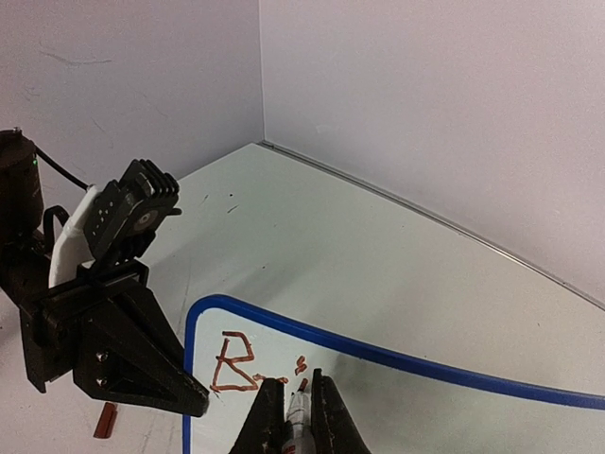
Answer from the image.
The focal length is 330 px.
How far back from the lens is the spot at pixel (431, 235)? Use a full sentence. Answer: In camera coordinates, the spot at pixel (431, 235) has a depth of 468 millimeters.
From the camera, how far is the spot at pixel (523, 346)? Use a full sentence. Answer: From the look of it, the spot at pixel (523, 346) is 315 millimeters from the camera.
Next, the distance between the spot at pixel (547, 233) and the spot at pixel (328, 381). Use a full sentence. Answer: Measured point to point, the spot at pixel (547, 233) and the spot at pixel (328, 381) are 490 millimeters apart.
Please estimate how far the spot at pixel (117, 305) lies from the spot at pixel (251, 136). Use a full sentence. Answer: The distance of the spot at pixel (117, 305) from the spot at pixel (251, 136) is about 592 millimeters.
Guess how far the spot at pixel (181, 397) is from the lens. Use a full sentence. Answer: From the look of it, the spot at pixel (181, 397) is 151 millimeters from the camera.
What is the depth value of the spot at pixel (251, 136)? Use a full sentence. Answer: The spot at pixel (251, 136) sits 707 millimeters from the camera.
